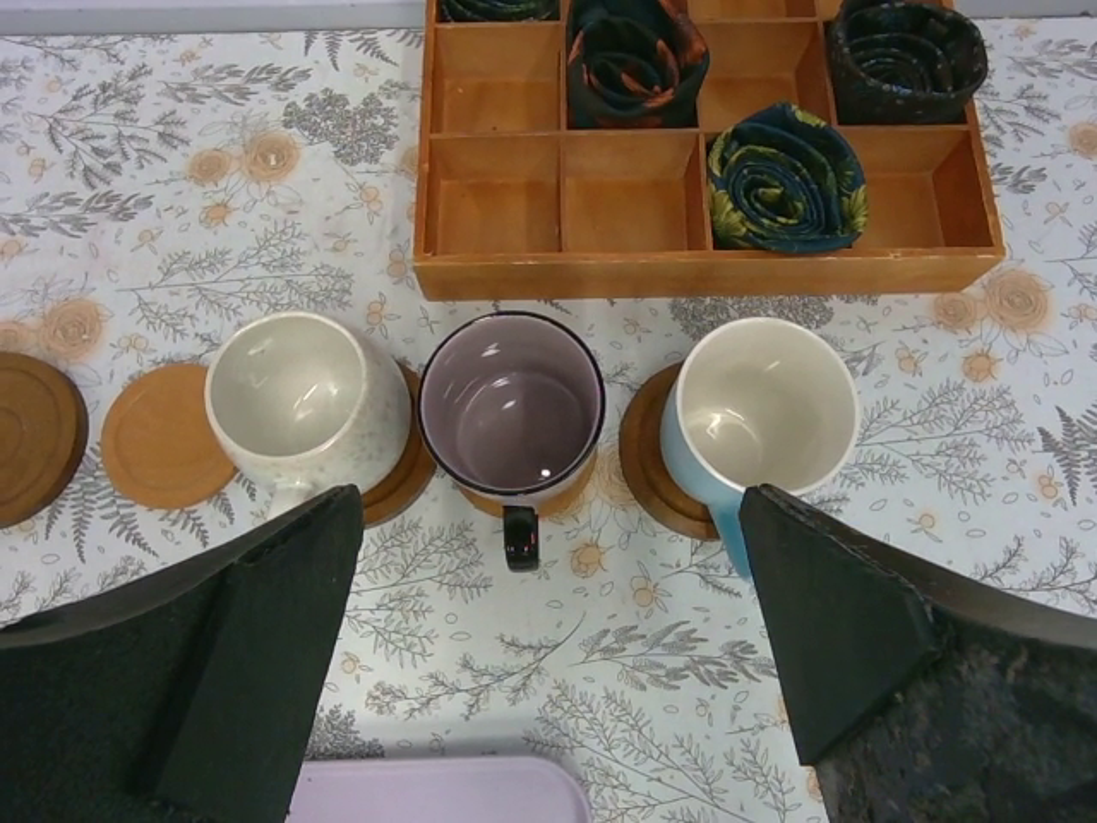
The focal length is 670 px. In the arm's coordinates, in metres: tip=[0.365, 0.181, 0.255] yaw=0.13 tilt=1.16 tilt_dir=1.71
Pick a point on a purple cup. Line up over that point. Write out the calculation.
Purple cup: at (511, 390)
Going straight down, the gripper lands at: (563, 575)
Gap right in the picture ≈ -0.030 m
Gap up in the picture ≈ 0.105 m
Picture right, in the arm's axes = (cos(yaw), sin(yaw)) = (cos(0.13), sin(0.13)) = (0.992, 0.130)
Picture up, in the arm's axes = (-sin(yaw), cos(yaw)) = (-0.130, 0.992)
Move = gap right · picture right + gap up · picture up = -0.030 · (0.992, 0.130) + 0.105 · (-0.130, 0.992) = (-0.043, 0.100) m
Target = tip + move = (0.365, 0.181) + (-0.043, 0.100) = (0.322, 0.281) m
Distance to move = √((-0.043)² + 0.100²) = 0.109 m
Lined up before the move (within 0.02 m)? 0.109 ≥ 0.02, so no
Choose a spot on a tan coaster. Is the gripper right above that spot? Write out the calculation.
Tan coaster: at (165, 462)
Going straight down, the gripper lands at: (563, 575)
Gap right in the picture ≈ -0.237 m
Gap up in the picture ≈ 0.065 m
Picture right, in the arm's axes = (cos(yaw), sin(yaw)) = (cos(0.13), sin(0.13)) = (0.992, 0.130)
Picture up, in the arm's axes = (-sin(yaw), cos(yaw)) = (-0.130, 0.992)
Move = gap right · picture right + gap up · picture up = -0.237 · (0.992, 0.130) + 0.065 · (-0.130, 0.992) = (-0.244, 0.034) m
Target = tip + move = (0.365, 0.181) + (-0.244, 0.034) = (0.121, 0.215) m
Distance to move = √((-0.244)² + 0.034²) = 0.246 m
Lined up (within 0.02 m)? 0.246 ≥ 0.02, so no
